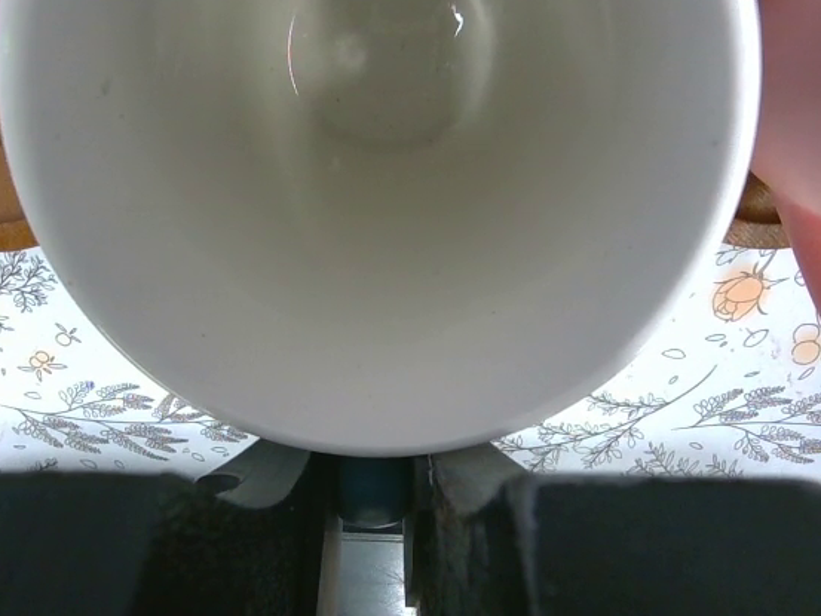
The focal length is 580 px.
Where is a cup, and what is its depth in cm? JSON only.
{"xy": [380, 195], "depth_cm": 13.6}
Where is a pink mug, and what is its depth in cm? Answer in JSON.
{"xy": [799, 158], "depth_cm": 14.6}
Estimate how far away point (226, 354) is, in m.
0.087
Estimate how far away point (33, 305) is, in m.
0.220
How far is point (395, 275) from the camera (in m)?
0.106
